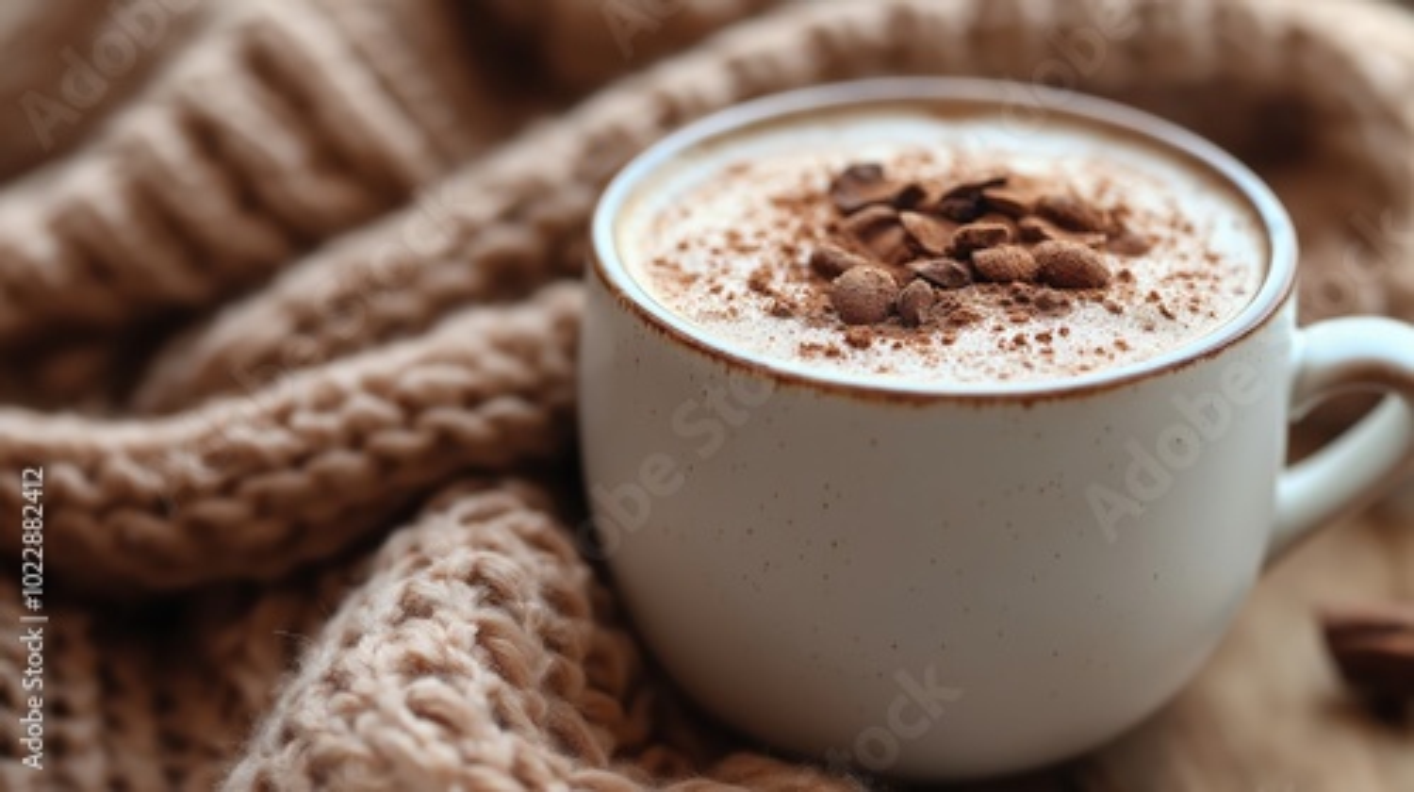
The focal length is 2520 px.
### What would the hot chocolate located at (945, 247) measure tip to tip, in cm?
8.2 centimeters

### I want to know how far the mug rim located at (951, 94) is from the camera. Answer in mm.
351 millimeters

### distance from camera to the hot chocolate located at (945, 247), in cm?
31.4 centimeters

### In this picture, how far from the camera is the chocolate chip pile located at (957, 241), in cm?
31.3 centimeters

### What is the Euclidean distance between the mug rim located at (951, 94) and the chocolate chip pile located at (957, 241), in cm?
4.4 centimeters

